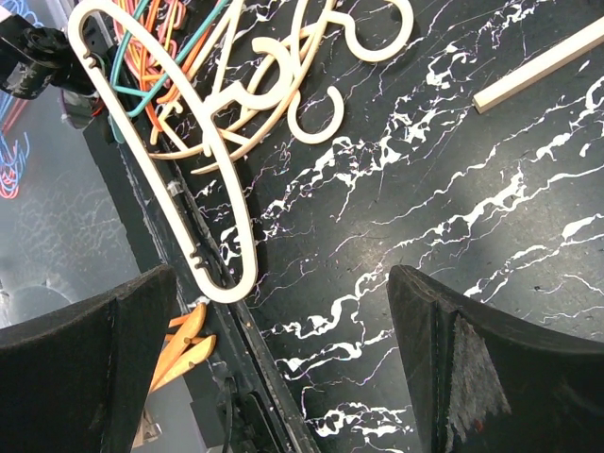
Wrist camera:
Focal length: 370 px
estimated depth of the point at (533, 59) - 0.319 m
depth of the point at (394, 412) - 0.384 m
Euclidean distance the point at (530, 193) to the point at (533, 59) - 0.116 m
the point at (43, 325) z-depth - 0.083 m
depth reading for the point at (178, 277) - 0.510 m
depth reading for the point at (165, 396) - 0.526 m
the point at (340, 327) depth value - 0.407 m
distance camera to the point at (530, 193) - 0.324 m
